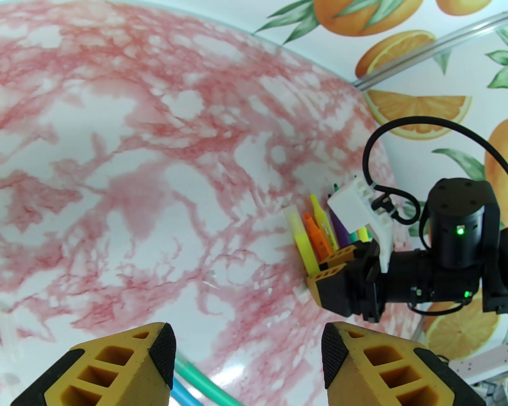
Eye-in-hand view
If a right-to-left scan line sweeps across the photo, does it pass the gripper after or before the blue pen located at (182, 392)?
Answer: Before.
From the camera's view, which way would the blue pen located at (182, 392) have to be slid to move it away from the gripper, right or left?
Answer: Left.
